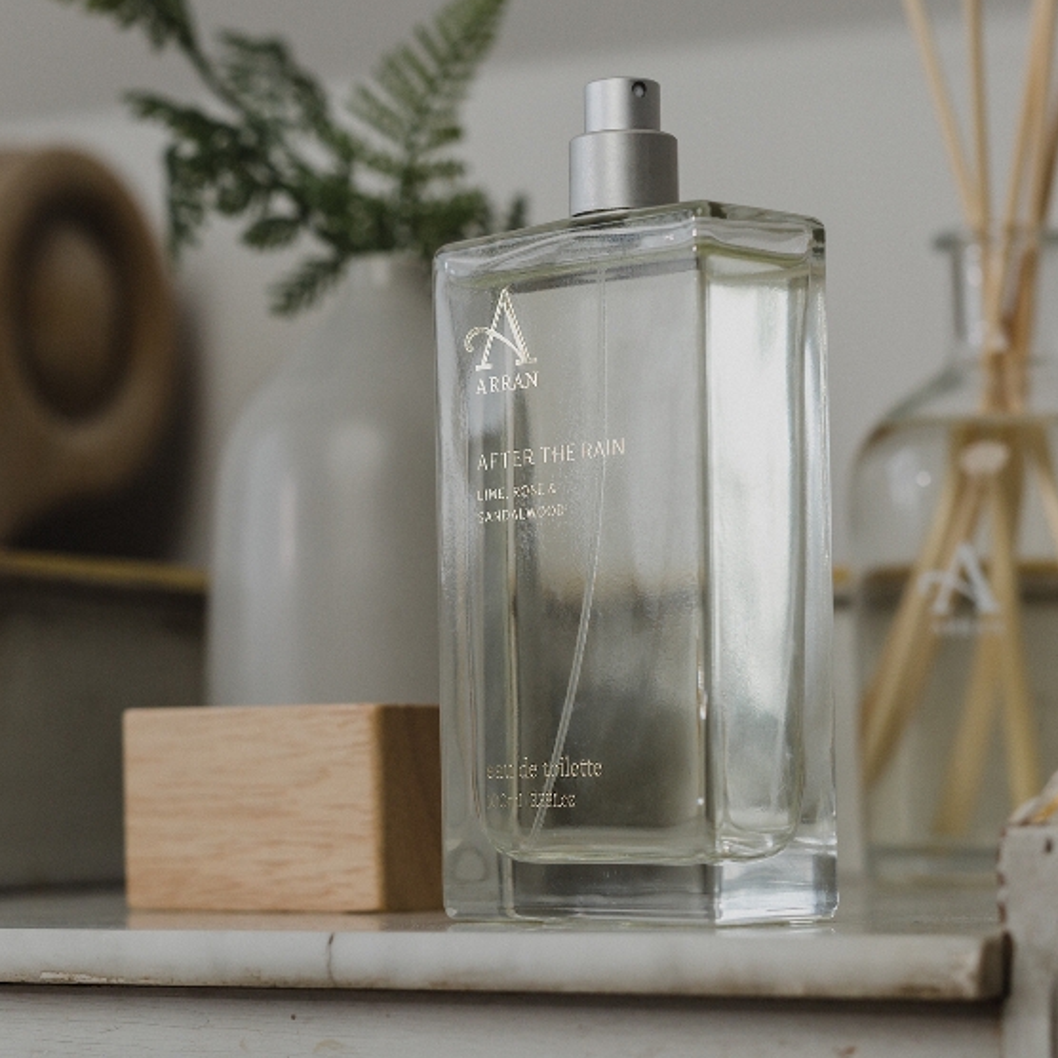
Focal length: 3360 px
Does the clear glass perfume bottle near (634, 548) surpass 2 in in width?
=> yep
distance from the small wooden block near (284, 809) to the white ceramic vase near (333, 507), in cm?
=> about 10.4 cm
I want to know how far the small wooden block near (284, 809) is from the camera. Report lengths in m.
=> about 0.702 m
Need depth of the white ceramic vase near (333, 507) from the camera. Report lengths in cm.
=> about 78.4 cm
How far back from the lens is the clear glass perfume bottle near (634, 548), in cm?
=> about 62.9 cm
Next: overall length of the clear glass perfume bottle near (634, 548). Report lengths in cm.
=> about 15.7 cm
